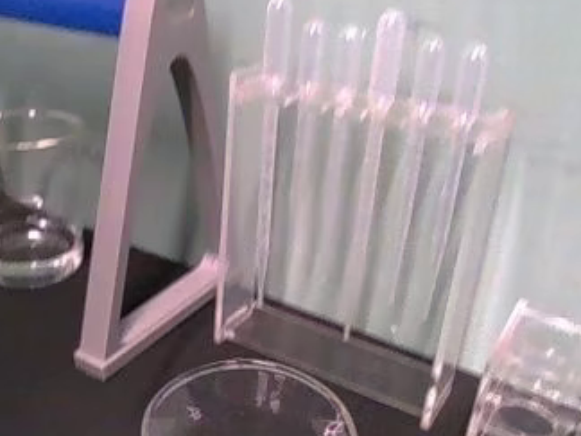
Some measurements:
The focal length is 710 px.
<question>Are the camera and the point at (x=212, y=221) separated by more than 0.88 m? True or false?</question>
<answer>False</answer>
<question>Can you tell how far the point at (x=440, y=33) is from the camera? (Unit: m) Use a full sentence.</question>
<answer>From the lens, the point at (x=440, y=33) is about 0.425 m away.</answer>
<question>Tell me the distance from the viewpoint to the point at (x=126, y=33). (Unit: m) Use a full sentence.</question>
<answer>Measured from the camera, the point at (x=126, y=33) is 0.397 m away.</answer>
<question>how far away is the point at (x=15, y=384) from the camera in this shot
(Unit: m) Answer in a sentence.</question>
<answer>The distance between the camera and the point at (x=15, y=384) comes out to 0.420 m.</answer>
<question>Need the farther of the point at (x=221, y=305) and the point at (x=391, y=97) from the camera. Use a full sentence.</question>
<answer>Ranking the point at (x=221, y=305) and the point at (x=391, y=97) by depth, the farther comes out as the point at (x=221, y=305).</answer>
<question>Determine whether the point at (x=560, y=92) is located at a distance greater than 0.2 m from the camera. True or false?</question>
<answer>True</answer>
